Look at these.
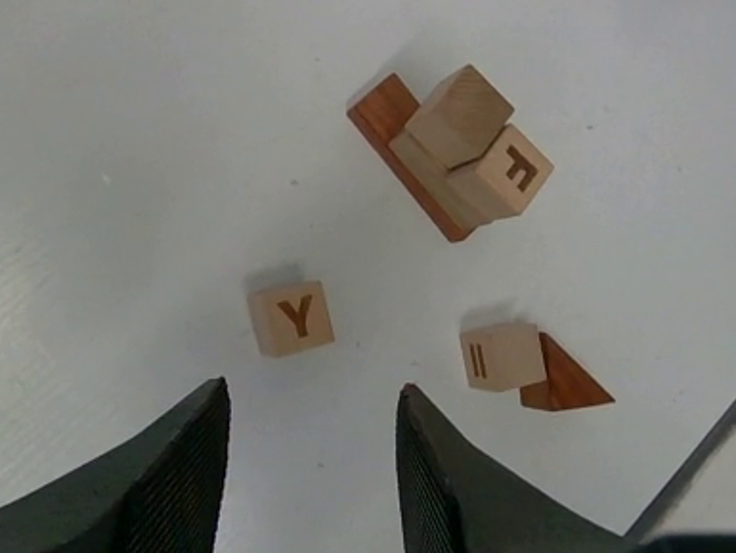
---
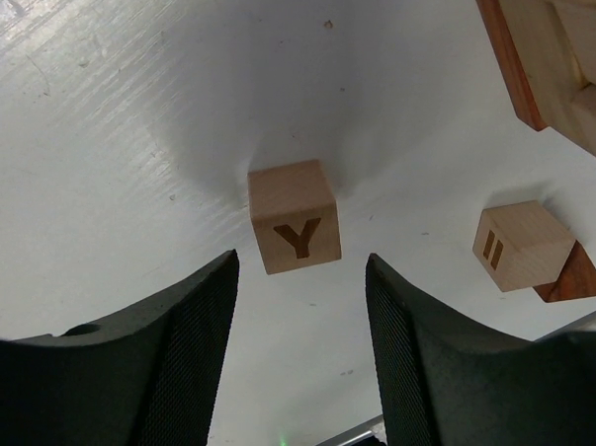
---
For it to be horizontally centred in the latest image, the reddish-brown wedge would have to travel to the left.
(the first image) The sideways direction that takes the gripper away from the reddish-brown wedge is left.
